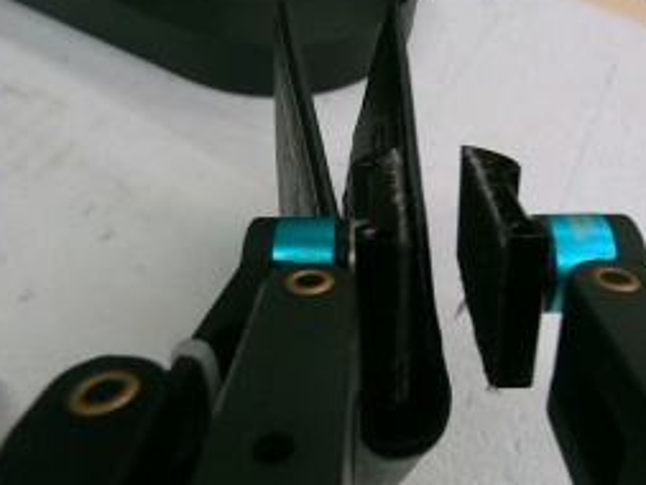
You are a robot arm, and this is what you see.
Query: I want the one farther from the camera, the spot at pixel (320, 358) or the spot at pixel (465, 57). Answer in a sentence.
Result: Of the spot at pixel (320, 358) and the spot at pixel (465, 57), the camera is farther from the spot at pixel (465, 57).
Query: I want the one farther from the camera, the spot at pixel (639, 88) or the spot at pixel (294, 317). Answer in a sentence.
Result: Of the spot at pixel (639, 88) and the spot at pixel (294, 317), the camera is farther from the spot at pixel (639, 88).
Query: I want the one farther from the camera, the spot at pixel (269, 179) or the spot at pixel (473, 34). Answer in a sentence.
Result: Of the spot at pixel (269, 179) and the spot at pixel (473, 34), the camera is farther from the spot at pixel (473, 34).
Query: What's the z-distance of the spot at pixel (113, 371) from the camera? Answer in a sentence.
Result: From where the picture was taken, the spot at pixel (113, 371) is about 0.065 m away.
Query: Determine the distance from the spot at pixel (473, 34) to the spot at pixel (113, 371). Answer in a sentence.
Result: Between the spot at pixel (473, 34) and the spot at pixel (113, 371), the distance is 0.286 m.
